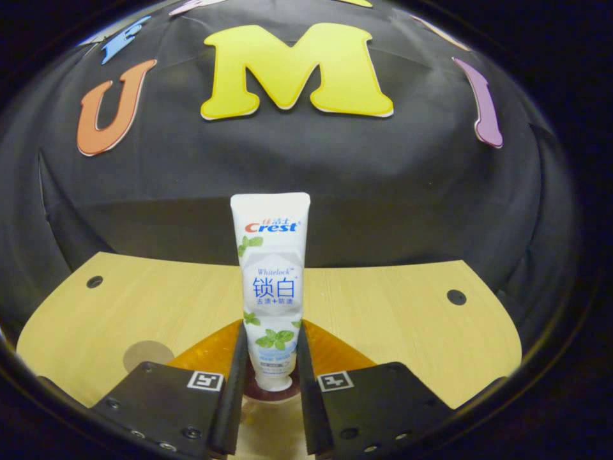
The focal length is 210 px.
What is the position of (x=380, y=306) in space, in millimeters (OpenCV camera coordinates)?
(139, 154, 332)

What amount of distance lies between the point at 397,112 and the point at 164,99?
43.8cm

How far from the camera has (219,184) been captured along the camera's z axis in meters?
0.34

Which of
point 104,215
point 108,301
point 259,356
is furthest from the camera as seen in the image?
point 104,215

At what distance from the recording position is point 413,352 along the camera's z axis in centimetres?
22.7

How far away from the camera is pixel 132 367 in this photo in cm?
14.0

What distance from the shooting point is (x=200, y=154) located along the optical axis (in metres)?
0.31

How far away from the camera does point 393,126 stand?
0.959 feet

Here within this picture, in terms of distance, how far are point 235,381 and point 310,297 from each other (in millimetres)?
300

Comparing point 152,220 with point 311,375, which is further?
point 152,220

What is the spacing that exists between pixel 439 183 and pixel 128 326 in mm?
642

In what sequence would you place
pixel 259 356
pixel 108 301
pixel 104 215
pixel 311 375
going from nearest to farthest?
pixel 311 375
pixel 259 356
pixel 108 301
pixel 104 215

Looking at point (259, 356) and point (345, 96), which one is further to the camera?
point (345, 96)

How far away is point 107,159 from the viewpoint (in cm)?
27.4

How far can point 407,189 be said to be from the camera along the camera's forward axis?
34.9 cm

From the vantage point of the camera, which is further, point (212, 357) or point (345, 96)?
point (345, 96)

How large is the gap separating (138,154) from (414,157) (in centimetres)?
53.4

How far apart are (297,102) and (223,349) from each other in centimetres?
37.6

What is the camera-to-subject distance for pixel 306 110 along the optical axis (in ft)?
0.95

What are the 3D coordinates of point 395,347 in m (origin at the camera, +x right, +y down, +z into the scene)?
(0.145, 0.195, 0.243)

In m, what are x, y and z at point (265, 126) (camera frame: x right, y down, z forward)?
(-0.060, -0.197, 0.301)

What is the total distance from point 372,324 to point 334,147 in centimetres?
33.1

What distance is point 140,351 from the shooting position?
0.17 meters
